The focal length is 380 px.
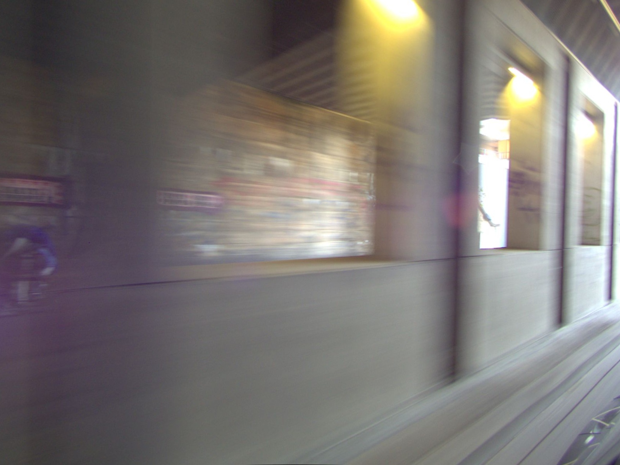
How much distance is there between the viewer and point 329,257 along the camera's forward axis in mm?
2940

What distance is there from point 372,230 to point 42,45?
250 centimetres

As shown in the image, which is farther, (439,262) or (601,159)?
(601,159)

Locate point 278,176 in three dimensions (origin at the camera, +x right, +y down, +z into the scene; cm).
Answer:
(-85, -141, 1008)

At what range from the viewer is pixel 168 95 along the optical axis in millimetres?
1677

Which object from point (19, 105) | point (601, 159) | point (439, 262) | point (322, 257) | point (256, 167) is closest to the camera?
point (19, 105)

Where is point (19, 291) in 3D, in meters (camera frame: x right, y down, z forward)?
(-4.24, 0.83, 5.48)

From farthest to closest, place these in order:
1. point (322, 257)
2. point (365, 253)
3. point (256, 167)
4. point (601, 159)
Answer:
1. point (256, 167)
2. point (601, 159)
3. point (365, 253)
4. point (322, 257)

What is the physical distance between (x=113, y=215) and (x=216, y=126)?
661 centimetres

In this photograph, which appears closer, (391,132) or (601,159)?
(391,132)

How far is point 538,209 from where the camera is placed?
5201mm

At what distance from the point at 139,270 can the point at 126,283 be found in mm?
340

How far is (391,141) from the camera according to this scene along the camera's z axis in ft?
10.2

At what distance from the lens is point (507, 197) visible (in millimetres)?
5500

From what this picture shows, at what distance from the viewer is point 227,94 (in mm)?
1743

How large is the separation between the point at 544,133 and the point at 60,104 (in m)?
5.53

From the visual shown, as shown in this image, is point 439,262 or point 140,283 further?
point 140,283

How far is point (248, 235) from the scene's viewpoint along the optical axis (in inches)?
374

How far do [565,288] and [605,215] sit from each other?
7.66 ft

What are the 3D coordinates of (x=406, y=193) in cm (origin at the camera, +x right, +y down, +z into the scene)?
(75, -29, 303)

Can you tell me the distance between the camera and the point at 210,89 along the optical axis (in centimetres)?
171

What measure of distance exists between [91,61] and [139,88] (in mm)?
241

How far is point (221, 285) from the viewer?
7.82 meters
